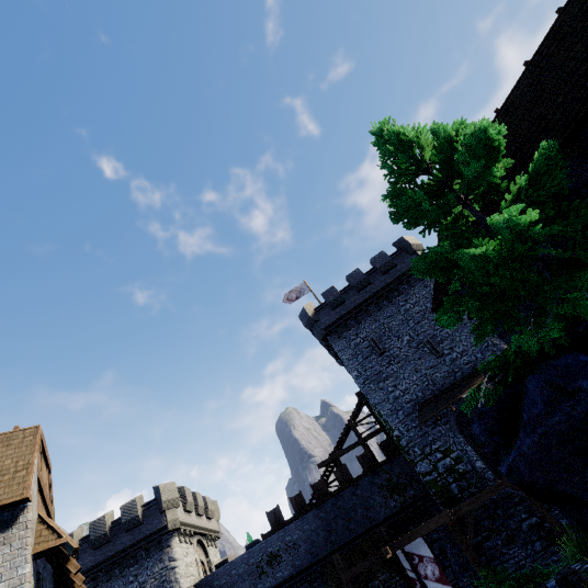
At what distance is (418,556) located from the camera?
60.8ft

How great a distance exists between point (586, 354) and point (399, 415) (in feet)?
63.8

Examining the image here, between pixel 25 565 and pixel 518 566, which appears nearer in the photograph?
pixel 25 565

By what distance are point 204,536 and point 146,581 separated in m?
7.43

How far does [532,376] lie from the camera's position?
640cm

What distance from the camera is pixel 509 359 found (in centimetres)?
666

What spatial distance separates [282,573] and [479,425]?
906 inches

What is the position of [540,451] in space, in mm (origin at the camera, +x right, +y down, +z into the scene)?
(4057, 2610, 6080)

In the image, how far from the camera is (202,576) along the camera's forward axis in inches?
1036

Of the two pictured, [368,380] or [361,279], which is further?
[361,279]

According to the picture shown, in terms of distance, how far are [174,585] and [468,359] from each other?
25286 mm

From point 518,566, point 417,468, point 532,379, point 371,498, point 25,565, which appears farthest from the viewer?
point 371,498

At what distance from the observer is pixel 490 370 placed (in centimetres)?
671

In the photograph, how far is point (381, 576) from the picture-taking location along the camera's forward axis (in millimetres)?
22482

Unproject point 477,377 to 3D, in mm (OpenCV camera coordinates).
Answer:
(11818, 5445, 23503)

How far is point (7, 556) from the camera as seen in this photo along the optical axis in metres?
7.79

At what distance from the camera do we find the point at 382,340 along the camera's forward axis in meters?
27.5

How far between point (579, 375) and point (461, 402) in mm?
19532

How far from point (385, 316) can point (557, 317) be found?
22.8 metres

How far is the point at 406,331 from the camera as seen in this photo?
1067 inches

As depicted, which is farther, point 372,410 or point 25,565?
point 372,410

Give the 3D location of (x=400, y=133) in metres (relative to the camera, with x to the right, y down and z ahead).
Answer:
(2.79, -4.23, 9.43)

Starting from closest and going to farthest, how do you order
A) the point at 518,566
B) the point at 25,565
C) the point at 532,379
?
the point at 532,379
the point at 25,565
the point at 518,566
